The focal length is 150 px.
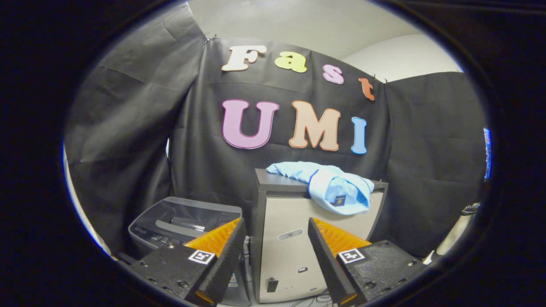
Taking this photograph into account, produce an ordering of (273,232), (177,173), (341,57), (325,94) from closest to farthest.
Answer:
(273,232) < (177,173) < (325,94) < (341,57)

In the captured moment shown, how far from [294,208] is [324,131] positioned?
67.5 cm

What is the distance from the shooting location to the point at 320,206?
0.285 meters

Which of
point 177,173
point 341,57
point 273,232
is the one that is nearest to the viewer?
point 273,232

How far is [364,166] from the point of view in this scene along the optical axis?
0.903 m

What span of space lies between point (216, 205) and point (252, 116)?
0.553m

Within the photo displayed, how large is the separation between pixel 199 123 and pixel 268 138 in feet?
1.327

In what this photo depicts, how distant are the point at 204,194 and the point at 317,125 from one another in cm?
79.6

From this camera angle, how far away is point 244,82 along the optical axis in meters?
0.762

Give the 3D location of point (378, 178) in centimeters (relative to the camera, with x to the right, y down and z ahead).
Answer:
(85.7, 22.6, 95.2)

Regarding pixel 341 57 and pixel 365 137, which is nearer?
pixel 365 137

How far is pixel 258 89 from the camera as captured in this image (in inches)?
30.56

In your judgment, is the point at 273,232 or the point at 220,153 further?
the point at 220,153

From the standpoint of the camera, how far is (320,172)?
31.0cm

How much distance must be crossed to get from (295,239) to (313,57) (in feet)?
4.211

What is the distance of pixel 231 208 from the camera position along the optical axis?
1.979 ft

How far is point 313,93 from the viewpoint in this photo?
2.778 feet

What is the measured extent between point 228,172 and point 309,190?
0.565 meters

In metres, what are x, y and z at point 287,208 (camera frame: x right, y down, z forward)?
(0.028, 0.127, 0.274)

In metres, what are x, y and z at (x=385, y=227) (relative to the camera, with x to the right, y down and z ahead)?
(0.967, 0.718, 0.809)

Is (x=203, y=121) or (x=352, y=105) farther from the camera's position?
(x=352, y=105)

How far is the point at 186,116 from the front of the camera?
2.285ft

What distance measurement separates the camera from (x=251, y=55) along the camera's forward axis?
782 mm
